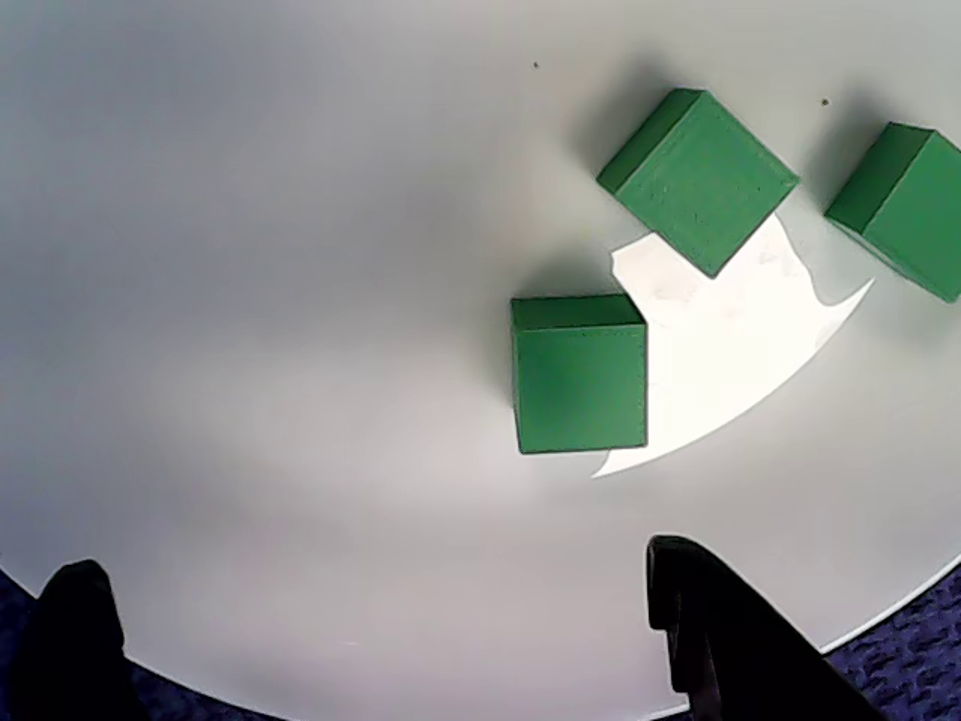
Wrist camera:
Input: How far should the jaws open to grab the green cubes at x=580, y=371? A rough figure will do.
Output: 2cm
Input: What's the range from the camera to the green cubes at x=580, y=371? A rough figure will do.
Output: 13cm
